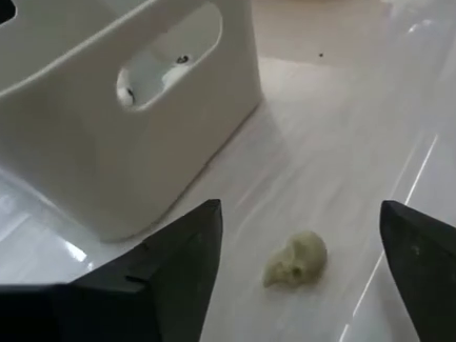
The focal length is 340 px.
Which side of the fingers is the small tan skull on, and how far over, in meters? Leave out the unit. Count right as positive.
-0.001
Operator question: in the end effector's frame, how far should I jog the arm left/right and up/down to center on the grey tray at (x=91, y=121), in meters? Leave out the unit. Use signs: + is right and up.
(-0.067, 0.029)
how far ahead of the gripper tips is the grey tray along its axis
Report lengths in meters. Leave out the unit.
0.008
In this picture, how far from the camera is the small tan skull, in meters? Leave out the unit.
0.118
